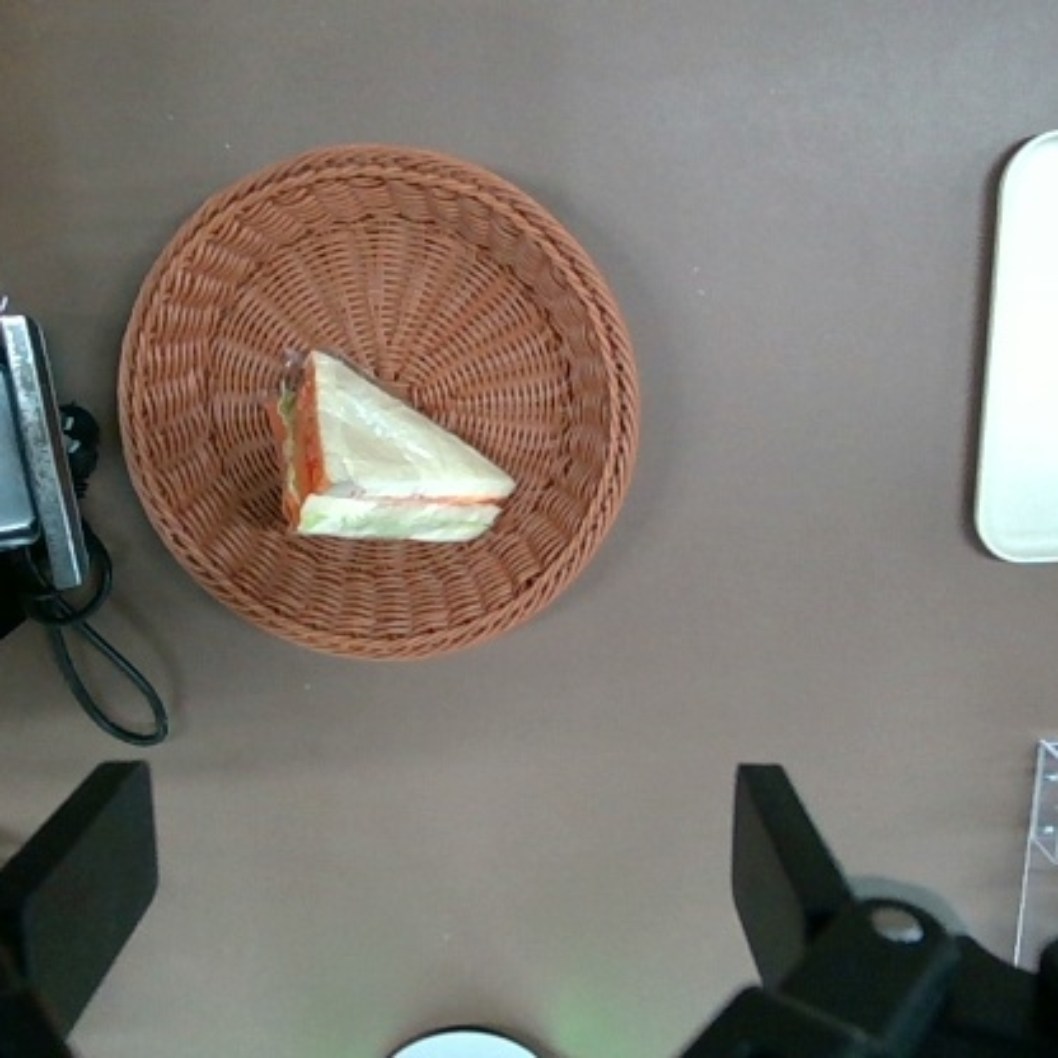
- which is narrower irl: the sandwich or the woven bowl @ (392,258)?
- the sandwich
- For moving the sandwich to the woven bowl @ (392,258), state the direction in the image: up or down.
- up
